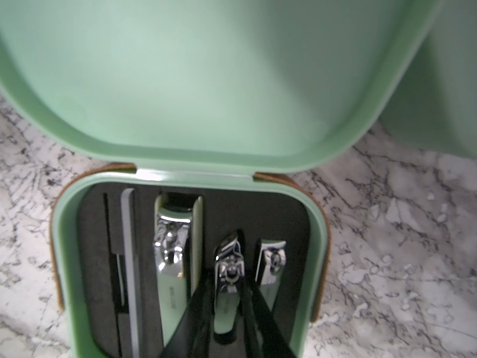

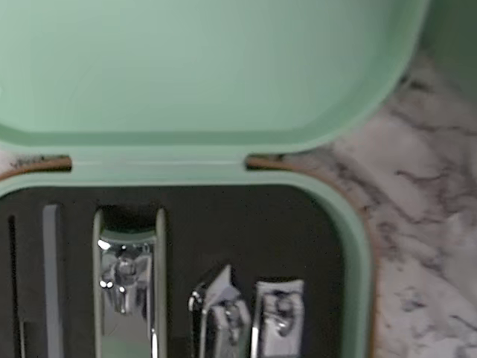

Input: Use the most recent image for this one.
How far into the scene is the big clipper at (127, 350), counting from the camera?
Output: About 127 mm.
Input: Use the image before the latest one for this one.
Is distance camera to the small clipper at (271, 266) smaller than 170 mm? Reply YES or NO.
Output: YES.
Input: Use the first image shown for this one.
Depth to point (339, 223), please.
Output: About 105 mm.
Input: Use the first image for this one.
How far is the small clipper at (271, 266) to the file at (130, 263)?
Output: About 61 mm.
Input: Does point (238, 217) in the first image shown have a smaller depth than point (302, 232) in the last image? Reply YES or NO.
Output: YES.
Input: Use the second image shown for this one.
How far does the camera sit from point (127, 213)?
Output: About 125 mm.
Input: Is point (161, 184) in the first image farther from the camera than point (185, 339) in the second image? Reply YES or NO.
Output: NO.
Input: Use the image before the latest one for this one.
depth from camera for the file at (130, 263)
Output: About 85 mm.
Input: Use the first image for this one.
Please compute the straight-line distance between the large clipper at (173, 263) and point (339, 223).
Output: About 82 mm.
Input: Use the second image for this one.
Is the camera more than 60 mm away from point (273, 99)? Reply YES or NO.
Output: YES.
